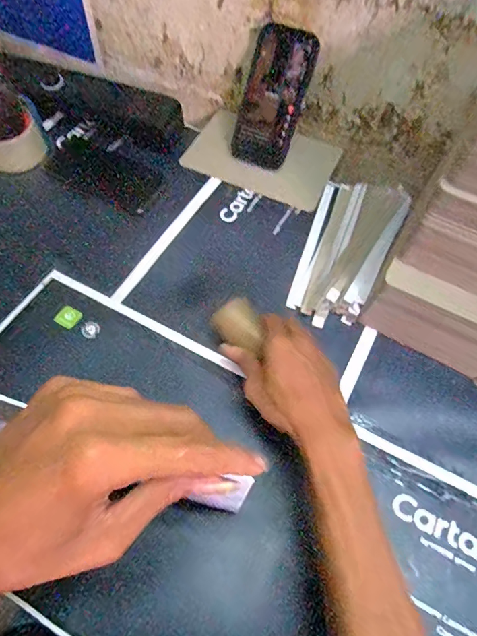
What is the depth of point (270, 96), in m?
0.58
